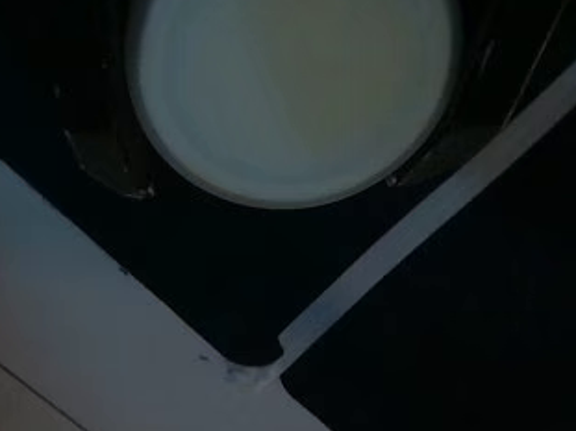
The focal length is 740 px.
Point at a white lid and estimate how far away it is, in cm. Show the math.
Position in the image: (293, 50)
Opposite edges: (137, 56), (450, 56)
Span in pixels = 450 - 137 = 313 px
Physical span ≈ 3.1 cm
Distance from the camera = focal length · physical span / span in pixels = 740 · 3.1 / 313 = 7.3 cm
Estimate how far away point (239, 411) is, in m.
0.87
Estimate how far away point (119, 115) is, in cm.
8.0
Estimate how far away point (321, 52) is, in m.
0.07
